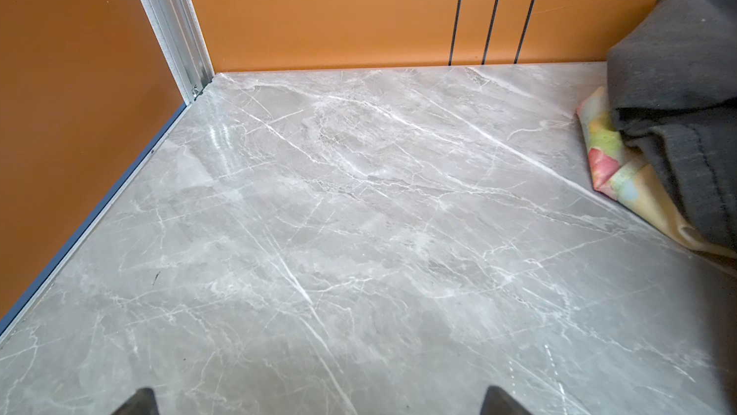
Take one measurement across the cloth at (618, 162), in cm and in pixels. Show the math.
Real size ≈ 12.3 cm
Edge pixels: (577, 110), (686, 247)
Size in pixels = √((686 - 577)² + (247 - 110)²) = 175 px
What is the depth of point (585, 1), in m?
0.34
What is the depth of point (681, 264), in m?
0.19
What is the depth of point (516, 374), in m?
0.16
